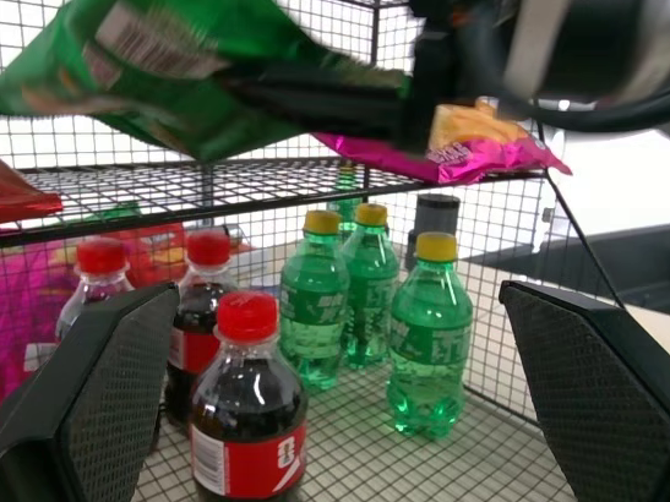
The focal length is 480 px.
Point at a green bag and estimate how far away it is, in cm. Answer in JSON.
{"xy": [129, 56], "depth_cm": 16.1}
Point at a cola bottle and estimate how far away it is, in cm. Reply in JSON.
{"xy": [249, 430], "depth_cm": 22.5}
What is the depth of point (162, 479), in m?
0.323
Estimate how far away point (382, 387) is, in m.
0.439
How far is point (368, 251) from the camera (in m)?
0.441
